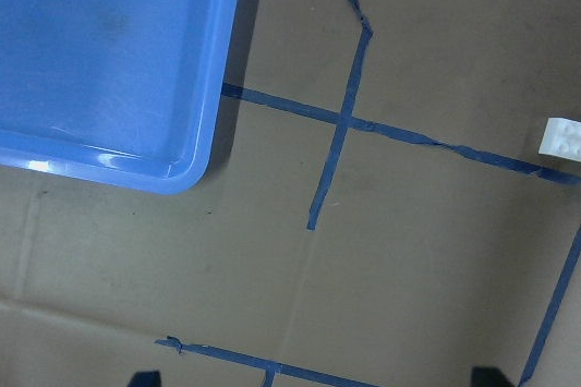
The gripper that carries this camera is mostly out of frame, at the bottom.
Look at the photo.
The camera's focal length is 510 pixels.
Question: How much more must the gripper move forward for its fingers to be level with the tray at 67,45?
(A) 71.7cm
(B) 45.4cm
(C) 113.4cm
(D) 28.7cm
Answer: D

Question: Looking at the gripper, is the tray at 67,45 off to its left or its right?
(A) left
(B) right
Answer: A

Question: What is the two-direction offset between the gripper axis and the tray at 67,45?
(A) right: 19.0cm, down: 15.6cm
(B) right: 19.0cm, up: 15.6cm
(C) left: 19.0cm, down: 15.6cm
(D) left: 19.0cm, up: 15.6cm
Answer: D

